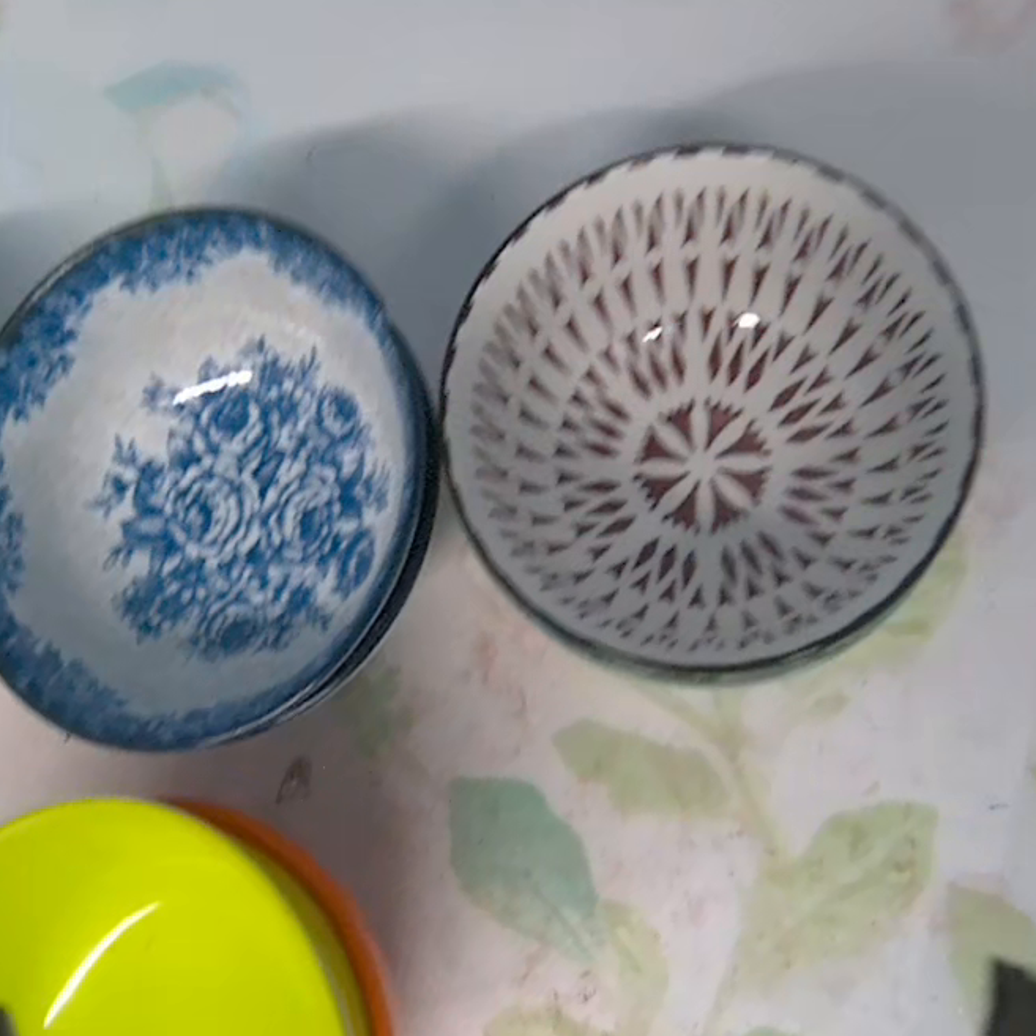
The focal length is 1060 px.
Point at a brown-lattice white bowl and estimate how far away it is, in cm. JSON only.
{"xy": [708, 412], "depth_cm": 27.8}
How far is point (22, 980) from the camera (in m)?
0.24
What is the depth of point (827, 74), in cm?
32.6
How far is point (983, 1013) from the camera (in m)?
0.25
